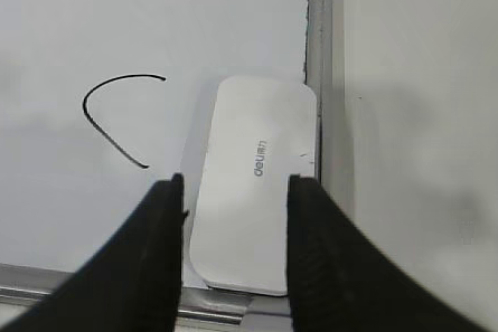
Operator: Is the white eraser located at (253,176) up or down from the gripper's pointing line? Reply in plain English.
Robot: For pointing at the white eraser located at (253,176), the required vertical shift in gripper coordinates is down.
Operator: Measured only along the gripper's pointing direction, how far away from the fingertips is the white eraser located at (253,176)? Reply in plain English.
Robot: Moving straight along its axis, the tool tip reaches the level of the white eraser located at (253,176) after 15.4 centimeters.
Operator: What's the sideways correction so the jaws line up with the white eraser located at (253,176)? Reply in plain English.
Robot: Centering the tool tip on the white eraser located at (253,176) calls for a sideways translation of 1.3 centimeters right.
